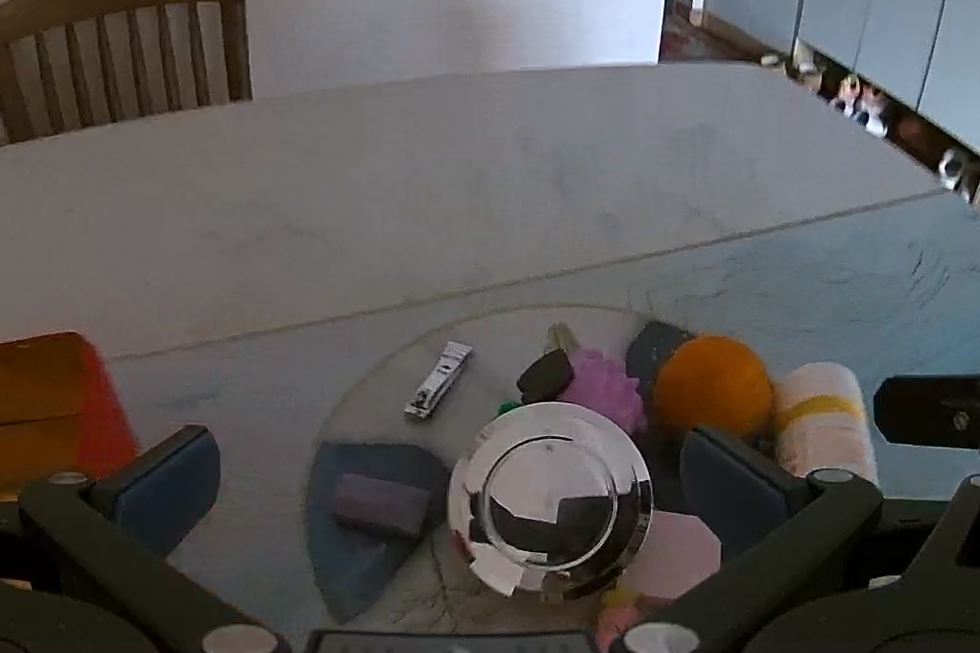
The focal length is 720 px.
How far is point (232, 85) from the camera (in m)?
1.129
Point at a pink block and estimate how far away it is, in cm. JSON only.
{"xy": [674, 561], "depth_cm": 25.8}
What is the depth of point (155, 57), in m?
1.100
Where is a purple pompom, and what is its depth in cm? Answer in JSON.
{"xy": [605, 384], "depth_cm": 30.0}
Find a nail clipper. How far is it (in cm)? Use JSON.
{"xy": [438, 381], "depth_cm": 34.5}
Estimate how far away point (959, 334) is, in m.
0.372
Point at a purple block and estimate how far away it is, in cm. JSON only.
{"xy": [379, 504], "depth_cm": 28.2}
